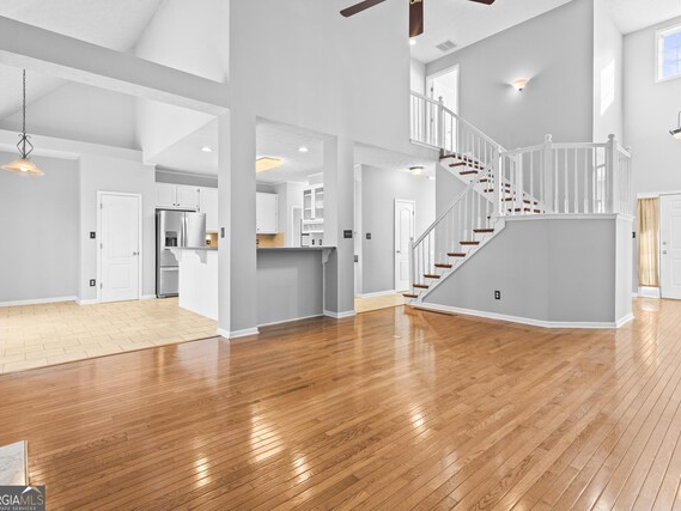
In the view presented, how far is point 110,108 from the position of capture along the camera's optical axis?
7375 millimetres

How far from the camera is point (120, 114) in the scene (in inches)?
295

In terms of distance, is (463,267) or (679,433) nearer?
(679,433)

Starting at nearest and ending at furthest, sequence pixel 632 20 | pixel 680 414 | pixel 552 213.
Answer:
1. pixel 680 414
2. pixel 552 213
3. pixel 632 20

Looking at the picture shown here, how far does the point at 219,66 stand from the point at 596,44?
6.44m

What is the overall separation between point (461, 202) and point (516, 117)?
7.04ft

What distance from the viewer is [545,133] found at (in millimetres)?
6973

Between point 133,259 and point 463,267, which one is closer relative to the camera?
point 463,267

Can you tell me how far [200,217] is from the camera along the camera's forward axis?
26.3 ft

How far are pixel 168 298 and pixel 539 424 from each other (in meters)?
7.15

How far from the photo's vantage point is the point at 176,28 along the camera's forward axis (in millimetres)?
5510

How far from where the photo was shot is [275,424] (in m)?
2.33

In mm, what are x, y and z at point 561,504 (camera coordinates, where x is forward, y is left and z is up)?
(1564, -939, -1054)

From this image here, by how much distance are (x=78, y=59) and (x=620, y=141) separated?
929 cm

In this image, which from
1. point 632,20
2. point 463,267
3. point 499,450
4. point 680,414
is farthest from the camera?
point 632,20

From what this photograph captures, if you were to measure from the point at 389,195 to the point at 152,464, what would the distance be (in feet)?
22.9

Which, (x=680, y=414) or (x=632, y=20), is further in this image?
(x=632, y=20)

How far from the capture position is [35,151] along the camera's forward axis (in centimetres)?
668

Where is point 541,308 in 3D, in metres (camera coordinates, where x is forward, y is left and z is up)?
(4.96, -2.70, -0.71)

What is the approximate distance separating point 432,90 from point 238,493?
373 inches

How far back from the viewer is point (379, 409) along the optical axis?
2.51 metres

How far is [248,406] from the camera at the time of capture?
261cm

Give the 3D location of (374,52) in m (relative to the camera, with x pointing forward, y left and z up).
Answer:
(5.87, -0.53, 3.18)
